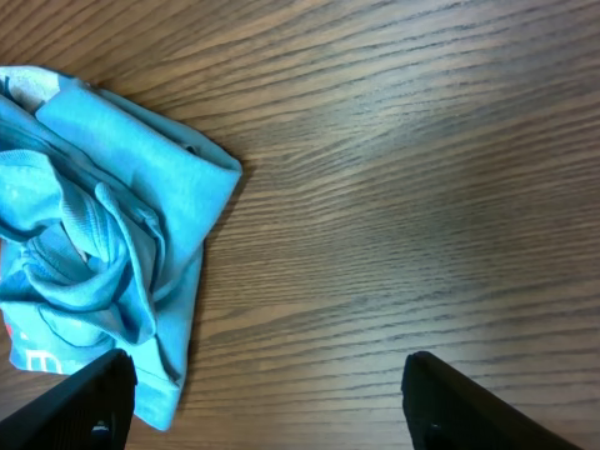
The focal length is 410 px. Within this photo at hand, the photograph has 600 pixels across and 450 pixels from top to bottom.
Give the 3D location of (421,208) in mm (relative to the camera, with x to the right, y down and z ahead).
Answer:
(62, -9, 215)

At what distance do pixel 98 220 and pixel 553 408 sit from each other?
26.7 cm

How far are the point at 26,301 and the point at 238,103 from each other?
18.7 centimetres

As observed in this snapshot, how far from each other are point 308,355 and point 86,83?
228mm

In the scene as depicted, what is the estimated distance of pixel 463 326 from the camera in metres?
0.227

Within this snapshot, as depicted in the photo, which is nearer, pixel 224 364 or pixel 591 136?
pixel 591 136

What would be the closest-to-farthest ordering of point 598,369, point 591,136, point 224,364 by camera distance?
point 591,136, point 598,369, point 224,364

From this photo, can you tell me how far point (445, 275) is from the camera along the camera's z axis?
22.2 cm

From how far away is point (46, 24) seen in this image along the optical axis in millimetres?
248

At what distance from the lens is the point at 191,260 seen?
252mm

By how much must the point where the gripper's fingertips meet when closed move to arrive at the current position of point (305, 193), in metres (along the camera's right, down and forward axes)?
(0.011, -0.052, 0.136)

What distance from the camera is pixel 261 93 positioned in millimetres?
221

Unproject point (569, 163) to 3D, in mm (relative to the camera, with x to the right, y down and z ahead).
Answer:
(120, -28, 190)

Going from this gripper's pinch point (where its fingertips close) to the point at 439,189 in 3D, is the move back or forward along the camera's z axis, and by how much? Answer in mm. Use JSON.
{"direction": "forward", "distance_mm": 115}

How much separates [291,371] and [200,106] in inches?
7.05

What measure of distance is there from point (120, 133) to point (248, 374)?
0.180m

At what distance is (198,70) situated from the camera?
228 millimetres

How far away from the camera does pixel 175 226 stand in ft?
0.758

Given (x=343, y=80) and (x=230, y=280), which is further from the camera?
(x=230, y=280)

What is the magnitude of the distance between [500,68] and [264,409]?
252mm

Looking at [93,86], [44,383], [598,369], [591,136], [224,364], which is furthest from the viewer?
[44,383]

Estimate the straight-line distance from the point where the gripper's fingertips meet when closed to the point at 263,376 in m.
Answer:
0.198

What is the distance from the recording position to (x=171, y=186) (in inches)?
8.79

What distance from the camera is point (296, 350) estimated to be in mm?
264

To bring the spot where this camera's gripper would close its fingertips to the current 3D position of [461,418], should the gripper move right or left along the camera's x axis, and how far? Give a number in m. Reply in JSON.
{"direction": "right", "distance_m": 0.035}

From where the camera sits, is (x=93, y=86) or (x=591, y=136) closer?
(x=591, y=136)

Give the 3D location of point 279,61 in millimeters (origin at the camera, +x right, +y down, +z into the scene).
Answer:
(-11, -86, 214)
